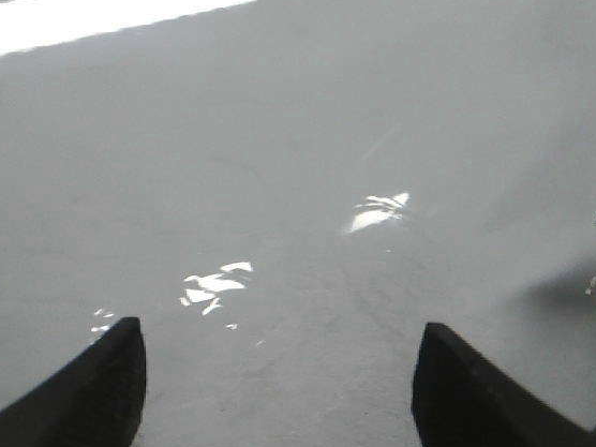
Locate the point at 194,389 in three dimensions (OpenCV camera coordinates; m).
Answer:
(-0.040, 0.064, 0.205)

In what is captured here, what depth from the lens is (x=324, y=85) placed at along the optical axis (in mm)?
245

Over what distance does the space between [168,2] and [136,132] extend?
5.8 centimetres

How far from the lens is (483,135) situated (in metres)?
0.273

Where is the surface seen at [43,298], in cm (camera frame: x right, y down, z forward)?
(-9.1, 2.7, 18.8)

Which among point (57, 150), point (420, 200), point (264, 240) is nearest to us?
point (57, 150)

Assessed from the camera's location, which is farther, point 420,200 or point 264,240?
point 420,200

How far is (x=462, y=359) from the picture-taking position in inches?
3.82

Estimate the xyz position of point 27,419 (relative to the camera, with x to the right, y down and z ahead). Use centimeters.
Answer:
(-3.7, 2.7, 7.4)

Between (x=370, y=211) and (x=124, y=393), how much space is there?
0.166 metres

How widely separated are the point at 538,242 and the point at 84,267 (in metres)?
0.218

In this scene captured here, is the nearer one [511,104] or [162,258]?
[162,258]

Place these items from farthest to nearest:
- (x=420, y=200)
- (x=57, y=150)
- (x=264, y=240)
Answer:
(x=420, y=200), (x=264, y=240), (x=57, y=150)

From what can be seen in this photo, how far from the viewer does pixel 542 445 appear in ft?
0.240

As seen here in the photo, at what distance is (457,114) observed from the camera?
27.0cm

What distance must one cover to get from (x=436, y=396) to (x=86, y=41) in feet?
0.592

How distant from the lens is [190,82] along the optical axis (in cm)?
21.9

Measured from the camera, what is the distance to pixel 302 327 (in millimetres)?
222

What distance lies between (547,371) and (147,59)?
9.35 inches

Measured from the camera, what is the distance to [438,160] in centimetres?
26.2

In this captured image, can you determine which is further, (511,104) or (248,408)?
(511,104)

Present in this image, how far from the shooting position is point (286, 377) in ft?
0.715
